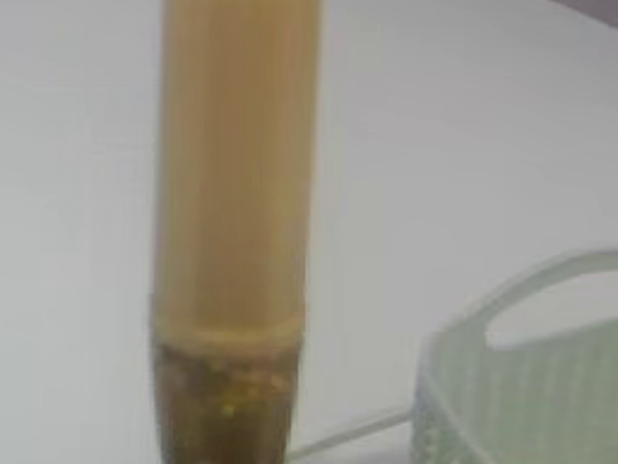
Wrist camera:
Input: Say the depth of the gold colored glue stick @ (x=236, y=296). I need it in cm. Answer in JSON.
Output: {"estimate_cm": 9.8}
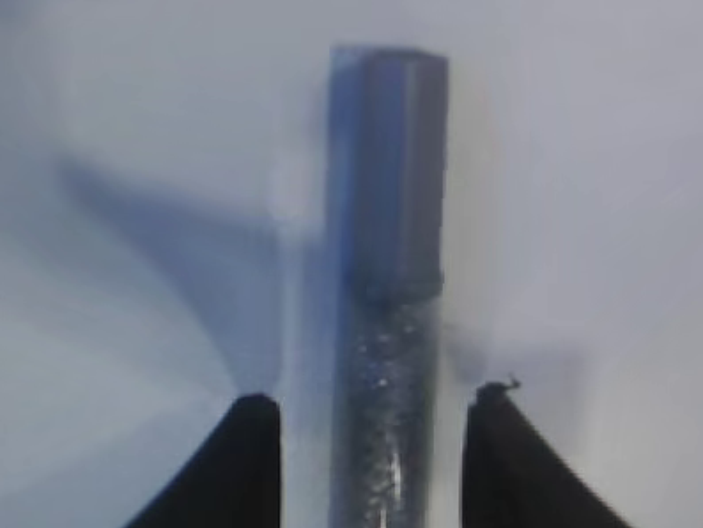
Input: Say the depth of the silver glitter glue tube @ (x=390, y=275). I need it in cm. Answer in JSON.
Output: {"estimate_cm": 11.7}
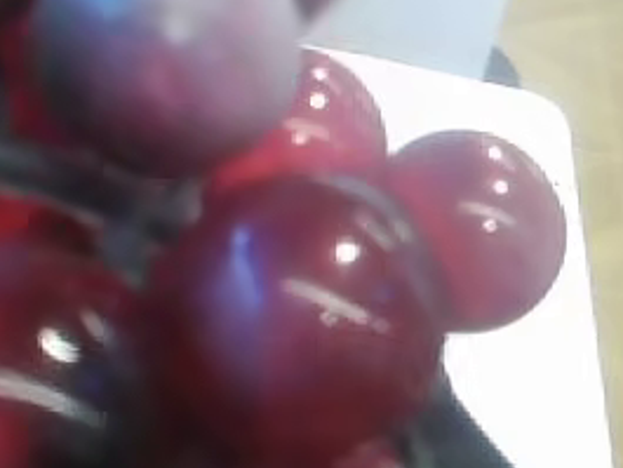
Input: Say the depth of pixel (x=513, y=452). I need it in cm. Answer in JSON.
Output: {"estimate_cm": 49.1}
